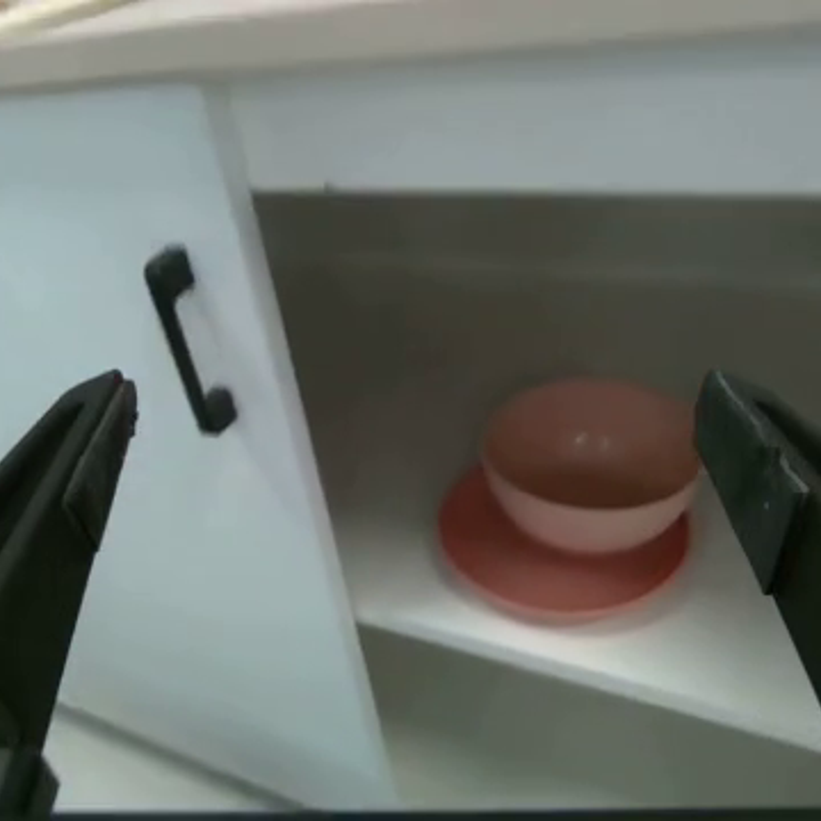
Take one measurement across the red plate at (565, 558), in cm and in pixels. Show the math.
Real size: about 14.8 cm
Endpoints: (440, 529), (662, 581)
Size in the image = sqrt((662 - 440)^2 + (581 - 529)^2) = 228 px
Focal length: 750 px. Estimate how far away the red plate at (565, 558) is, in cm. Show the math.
Distance from the camera = focal length * real size / size in the image = 750 * 14.8 / 228 = 48.7 cm
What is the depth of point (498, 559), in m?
0.501
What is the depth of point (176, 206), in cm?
33.5
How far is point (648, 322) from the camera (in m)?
0.716
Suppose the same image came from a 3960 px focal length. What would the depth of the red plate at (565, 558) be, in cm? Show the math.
Distance from the camera = focal length * real size / size in the image = 3960 * 14.8 / 228 = 257.1 cm
